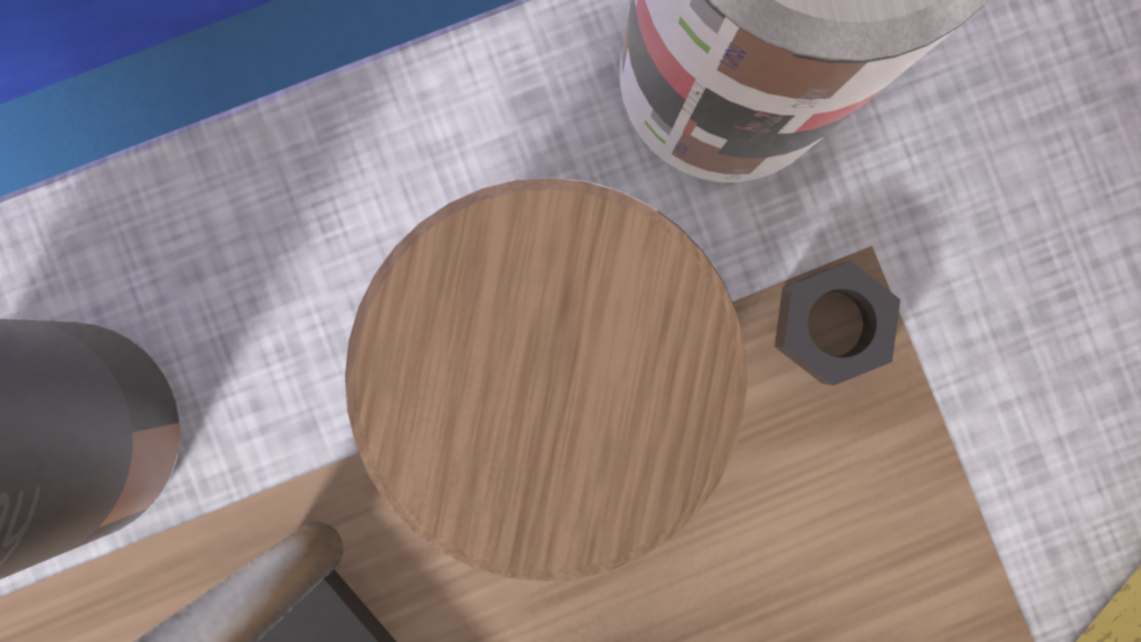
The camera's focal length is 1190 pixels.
i need the depth for the nut at 872,312
No need to be exact. 282 millimeters
Please tell me the depth of the jar at 546,379 as seen from the camera. No need to be exact. 175 millimeters
Please tell me the depth of point 1008,544 as seen from the camera. No need to be exact. 293 millimeters
